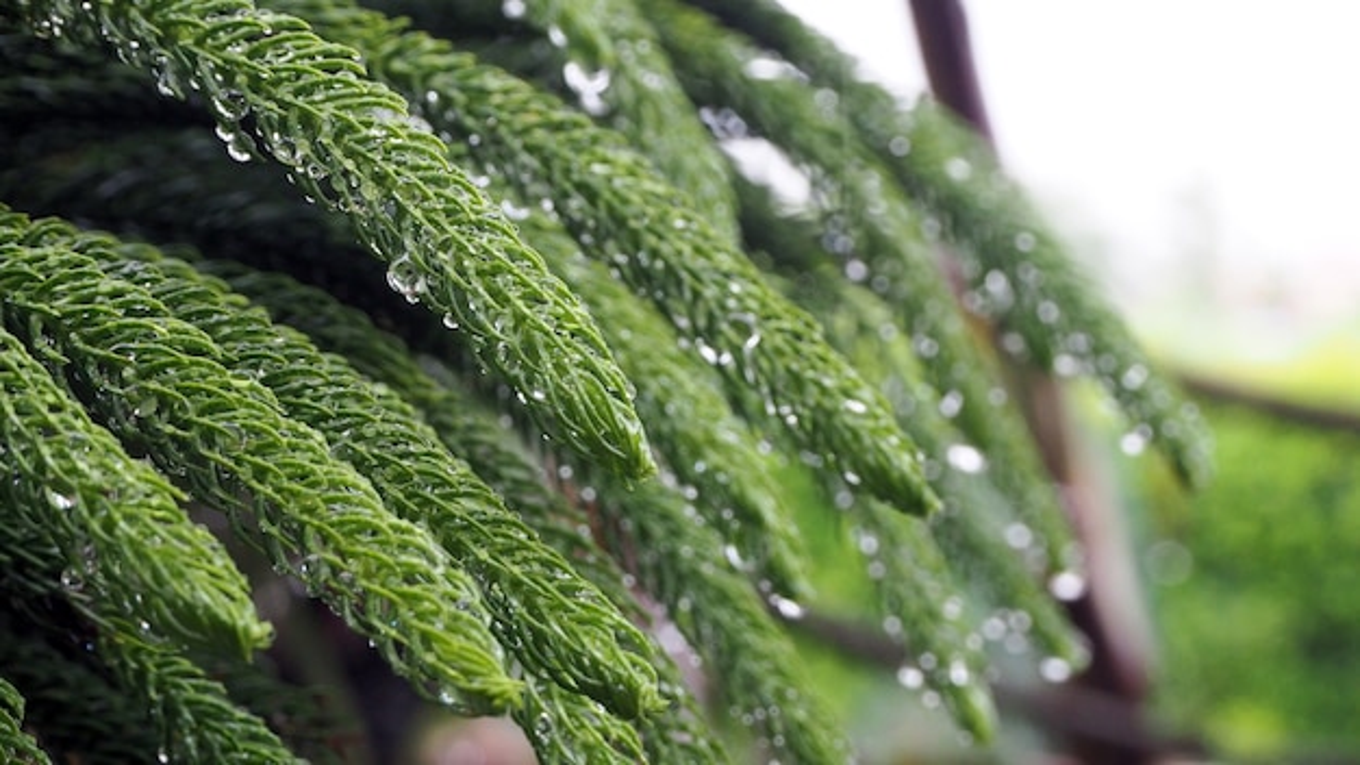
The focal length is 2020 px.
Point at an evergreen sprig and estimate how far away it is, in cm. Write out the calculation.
Location: (411, 483)
Edges: (46, 227), (650, 696)
Size in pixels = sqrt((650 - 46)^2 + (696 - 227)^2) = 765 px
Physical size: about 10.0 cm
Distance from the camera = focal length * physical size / size in pixels = 2020 * 10.0 / 765 = 26.4 cm
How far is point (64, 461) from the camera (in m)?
0.237
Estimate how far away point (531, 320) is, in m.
0.253
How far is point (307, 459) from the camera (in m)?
0.247
